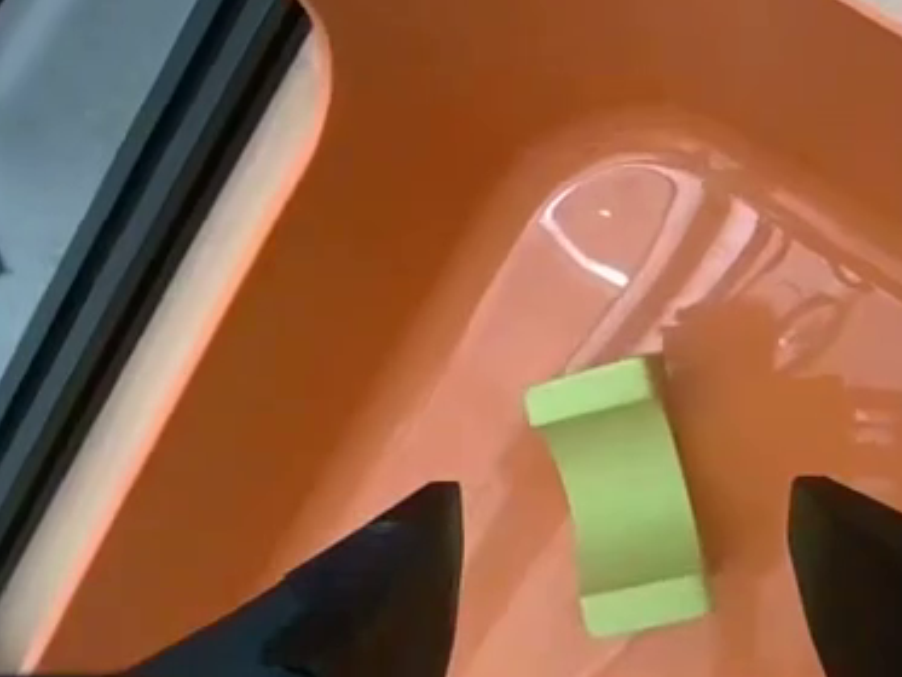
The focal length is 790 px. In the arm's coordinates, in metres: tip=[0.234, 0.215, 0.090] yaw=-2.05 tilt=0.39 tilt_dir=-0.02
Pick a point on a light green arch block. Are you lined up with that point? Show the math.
Light green arch block: at (620, 494)
Where the gripper would land: (655, 474)
Offset right in the image ≈ -0.009 m
Offset up in the image ≈ -0.005 m
Image right, in the arm's axes = (cos(yaw), sin(yaw)) = (cos(-2.05), sin(-2.05)) = (-0.461, -0.887)
Image up, in the arm's axes = (-sin(yaw), cos(yaw)) = (0.887, -0.461)
Move = offset right · image right + offset up · image up = -0.009 · (-0.461, -0.887) + (-0.005) · (0.887, -0.461) = (0.000, 0.010) m
Target = tip + move = (0.234, 0.215) + (0.000, 0.010) = (0.234, 0.225) m
Distance to move = √(0.000² + 0.010²) = 0.010 m
Lined up (within 0.02 m)? 0.010 < 0.02, so yes
